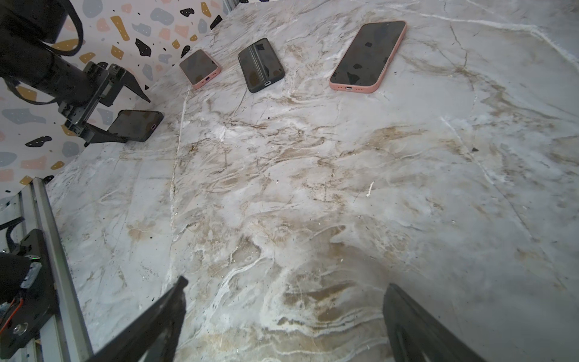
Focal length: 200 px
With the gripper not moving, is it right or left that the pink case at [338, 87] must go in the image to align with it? left
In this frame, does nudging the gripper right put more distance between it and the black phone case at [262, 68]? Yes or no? yes
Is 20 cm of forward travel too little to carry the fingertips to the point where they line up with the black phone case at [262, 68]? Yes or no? yes
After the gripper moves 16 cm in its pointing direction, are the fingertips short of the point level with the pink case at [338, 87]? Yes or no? yes
